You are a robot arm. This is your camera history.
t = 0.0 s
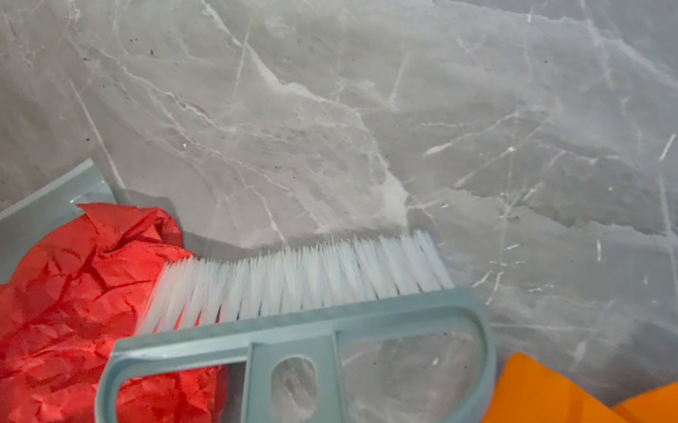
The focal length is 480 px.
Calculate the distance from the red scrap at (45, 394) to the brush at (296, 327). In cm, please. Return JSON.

{"result_cm": 8.8}

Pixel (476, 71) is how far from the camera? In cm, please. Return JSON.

{"result_cm": 20.3}

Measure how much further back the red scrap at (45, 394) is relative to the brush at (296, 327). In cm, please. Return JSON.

{"result_cm": 2.4}

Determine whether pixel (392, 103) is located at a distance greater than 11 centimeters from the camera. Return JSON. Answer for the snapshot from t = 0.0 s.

{"result": true}

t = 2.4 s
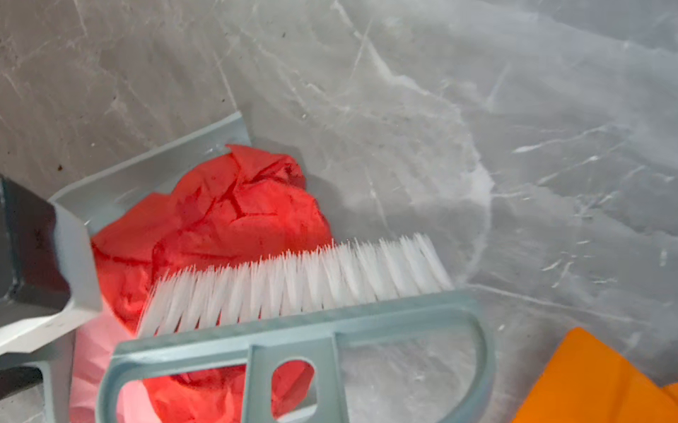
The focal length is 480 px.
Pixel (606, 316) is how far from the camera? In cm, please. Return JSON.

{"result_cm": 21.0}

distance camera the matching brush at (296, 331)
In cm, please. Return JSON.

{"result_cm": 11.8}

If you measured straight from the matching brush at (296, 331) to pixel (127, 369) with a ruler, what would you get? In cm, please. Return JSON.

{"result_cm": 4.4}

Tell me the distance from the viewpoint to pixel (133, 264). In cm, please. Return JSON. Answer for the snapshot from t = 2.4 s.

{"result_cm": 18.2}

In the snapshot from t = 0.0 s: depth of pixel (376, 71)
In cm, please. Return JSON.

{"result_cm": 20.4}

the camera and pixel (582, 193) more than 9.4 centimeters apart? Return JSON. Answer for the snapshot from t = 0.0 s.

{"result": true}

